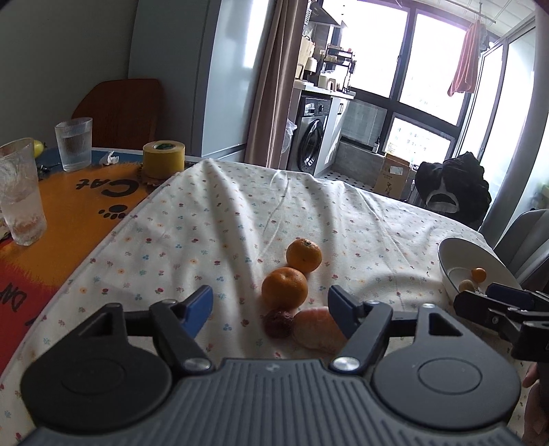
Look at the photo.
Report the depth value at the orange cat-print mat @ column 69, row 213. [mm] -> 291
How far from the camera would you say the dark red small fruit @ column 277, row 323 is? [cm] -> 20.2
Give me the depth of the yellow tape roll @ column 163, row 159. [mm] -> 402
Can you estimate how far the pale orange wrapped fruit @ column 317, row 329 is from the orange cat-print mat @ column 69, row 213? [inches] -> 14.5
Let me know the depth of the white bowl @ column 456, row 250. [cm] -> 33.8
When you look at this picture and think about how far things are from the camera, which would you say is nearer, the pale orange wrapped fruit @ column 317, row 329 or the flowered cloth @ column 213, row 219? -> pale orange wrapped fruit
